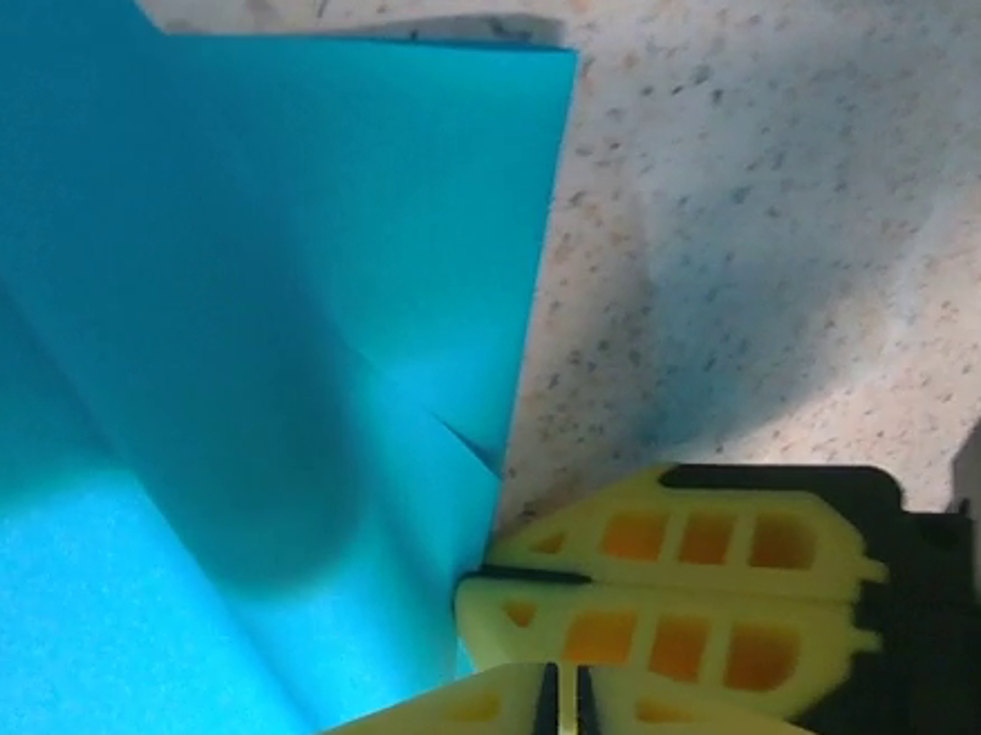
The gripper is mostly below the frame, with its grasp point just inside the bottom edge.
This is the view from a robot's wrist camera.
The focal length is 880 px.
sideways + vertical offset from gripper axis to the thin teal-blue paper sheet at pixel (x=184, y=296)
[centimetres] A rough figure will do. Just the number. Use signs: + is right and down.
(-4, -4)

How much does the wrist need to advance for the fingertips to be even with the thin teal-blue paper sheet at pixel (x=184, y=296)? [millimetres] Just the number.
17

